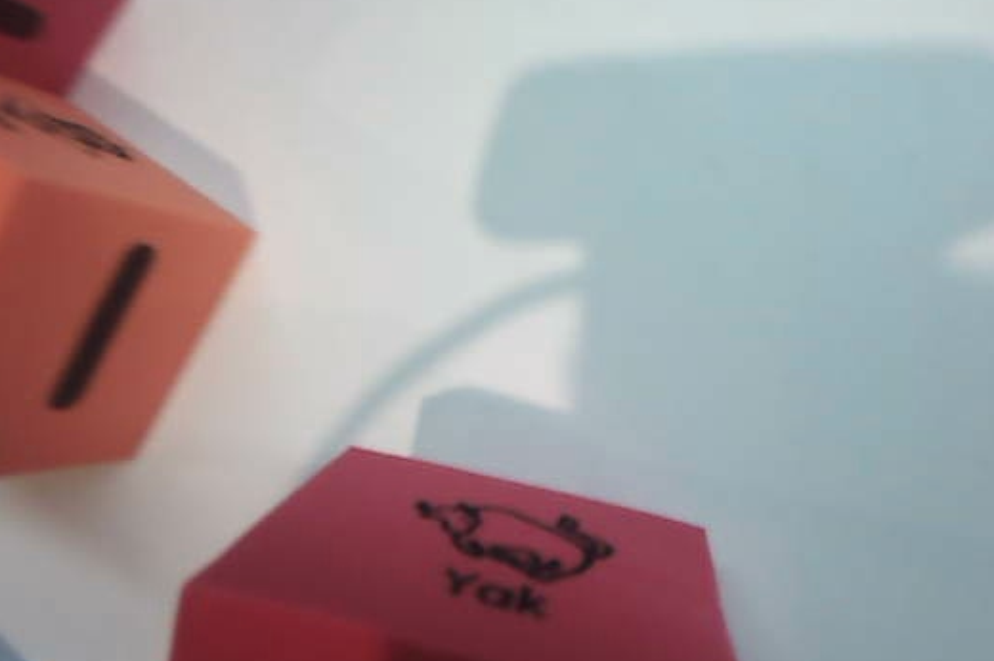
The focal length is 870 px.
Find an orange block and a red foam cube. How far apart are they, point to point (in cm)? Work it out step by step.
Orange block: at (69, 268), depth ≈ 12.8 cm
Red foam cube: at (427, 635), depth ≈ 7.1 cm
Offset in the image plane ≈ 6.9 cm
Depth offset = 12.8 - 7.1 = 5.7 cm
Total distance = sqrt(offset in the image plane^2 + depth offset^2) = sqrt(6.9^2 + 5.7^2) = 8.9 cm
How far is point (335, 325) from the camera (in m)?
0.16
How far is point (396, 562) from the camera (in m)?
0.08
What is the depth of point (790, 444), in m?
0.13
